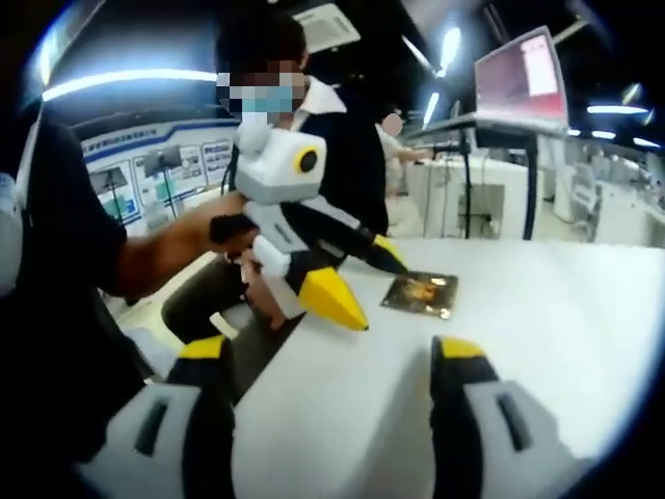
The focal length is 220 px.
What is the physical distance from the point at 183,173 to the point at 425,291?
17.062 feet

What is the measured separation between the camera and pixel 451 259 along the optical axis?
0.231 metres

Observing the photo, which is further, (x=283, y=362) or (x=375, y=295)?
(x=375, y=295)

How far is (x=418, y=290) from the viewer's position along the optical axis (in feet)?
0.632

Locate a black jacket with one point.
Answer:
(343, 166)

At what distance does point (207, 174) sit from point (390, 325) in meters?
5.537

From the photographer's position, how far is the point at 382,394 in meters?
0.105

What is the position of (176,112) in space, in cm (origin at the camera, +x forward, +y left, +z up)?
(307.1, 328.5, 280.9)

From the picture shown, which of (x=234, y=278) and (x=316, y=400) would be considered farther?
(x=234, y=278)

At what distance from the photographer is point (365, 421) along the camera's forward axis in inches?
3.54

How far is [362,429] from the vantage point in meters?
0.085

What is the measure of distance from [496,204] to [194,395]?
2.035m

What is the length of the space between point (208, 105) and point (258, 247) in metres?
5.339

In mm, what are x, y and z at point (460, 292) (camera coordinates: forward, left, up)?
(175, -121, -44)

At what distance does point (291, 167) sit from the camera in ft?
0.578

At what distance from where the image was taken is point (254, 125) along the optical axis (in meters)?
0.159

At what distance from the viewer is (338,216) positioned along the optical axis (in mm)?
220

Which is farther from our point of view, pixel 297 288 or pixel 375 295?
pixel 375 295
